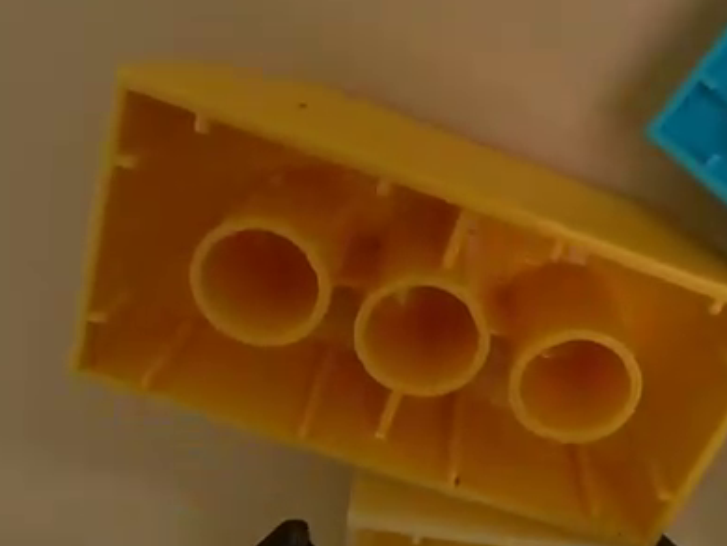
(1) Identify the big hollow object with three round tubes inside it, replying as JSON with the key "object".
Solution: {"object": "toy building brick"}
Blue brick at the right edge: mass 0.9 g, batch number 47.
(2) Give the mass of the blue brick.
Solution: 0.9 g
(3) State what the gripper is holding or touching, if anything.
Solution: Nothing that can be clearly seen.
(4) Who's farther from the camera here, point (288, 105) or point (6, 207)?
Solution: point (6, 207)
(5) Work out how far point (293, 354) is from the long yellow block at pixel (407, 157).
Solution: 2.6cm
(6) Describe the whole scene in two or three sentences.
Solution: A large yellow toy building brick lies with its hollow underside facing the camera, showing three round tubes. Part of a paler yellow brick shows below it, and the corner of a blue one is at the right edge. They are on a plain beige-grey surface, with small dark tips at the bottom edge of the view.
